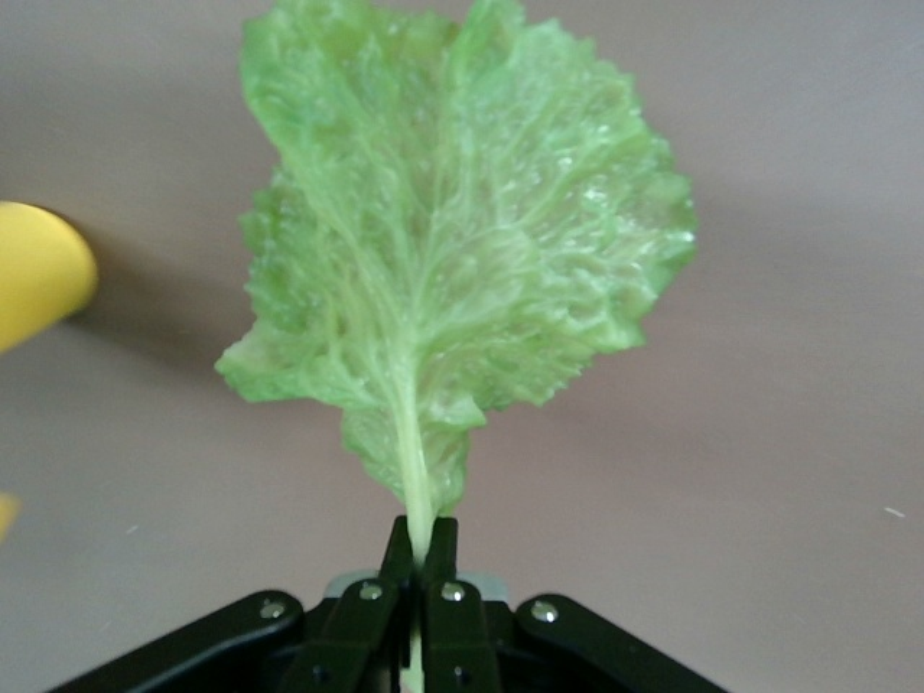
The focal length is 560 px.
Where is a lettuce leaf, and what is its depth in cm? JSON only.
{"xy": [469, 227], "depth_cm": 13.1}
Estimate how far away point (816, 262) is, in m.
0.217
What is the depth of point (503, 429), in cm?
25.4
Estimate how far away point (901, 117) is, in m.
0.194
